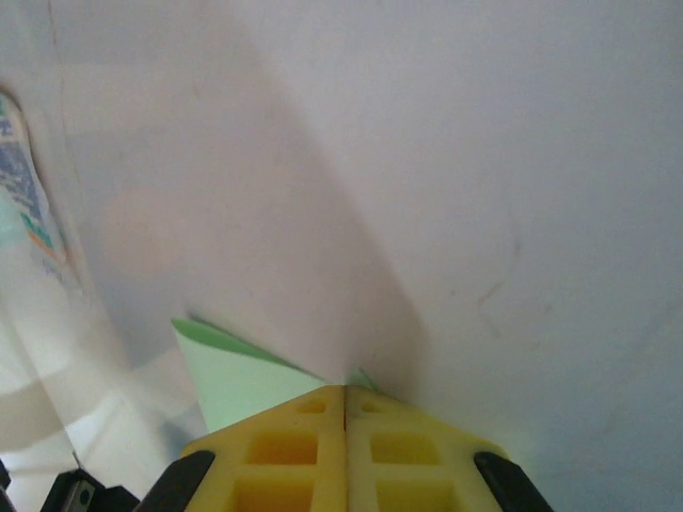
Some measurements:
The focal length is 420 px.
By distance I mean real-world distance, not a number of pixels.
As the crow flies, the spot at pixel (162,203) to the spot at pixel (113,308) is 4.1 in.
The real-world distance between the spot at pixel (48,300) and the spot at pixel (398,418) is approximately 13.6 in.
When the spot at pixel (48,300) and the spot at pixel (151,452) are compared by distance to the camera, the closer is the spot at pixel (151,452).
The spot at pixel (113,308) sits 8.0 in from the camera.
Between the spot at pixel (398,418) and the spot at pixel (175,276), the object deeper in the scene is the spot at pixel (175,276).
The camera is separated from the spot at pixel (351,172) by 2.8 in.
Relative to the camera, the spot at pixel (162,203) sits at a depth of 4.9 in.
